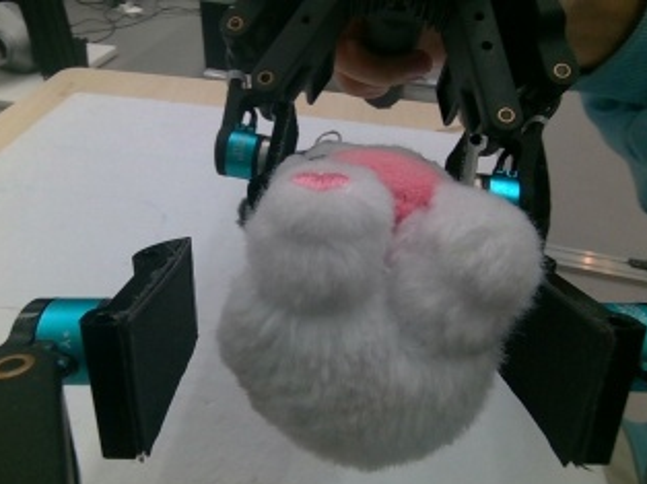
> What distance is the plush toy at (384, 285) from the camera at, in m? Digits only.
0.053
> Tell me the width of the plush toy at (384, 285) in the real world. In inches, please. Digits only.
1.4
